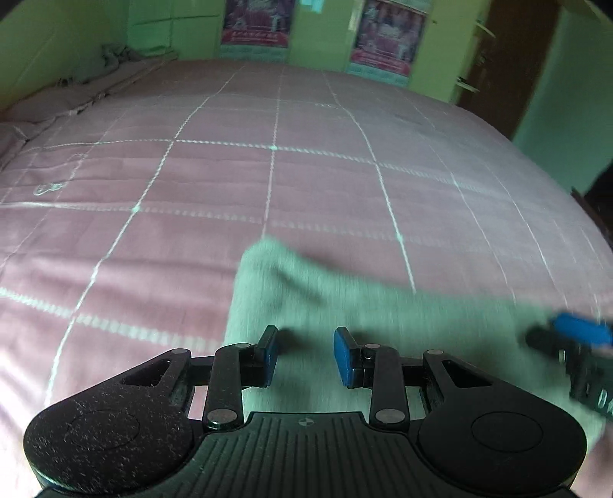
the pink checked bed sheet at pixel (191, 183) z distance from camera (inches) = 11.8
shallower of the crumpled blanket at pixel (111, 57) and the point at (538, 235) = point at (538, 235)
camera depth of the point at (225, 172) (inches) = 12.8
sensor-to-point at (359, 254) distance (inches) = 10.5
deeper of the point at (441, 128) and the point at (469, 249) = point at (441, 128)
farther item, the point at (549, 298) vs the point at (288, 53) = point at (288, 53)
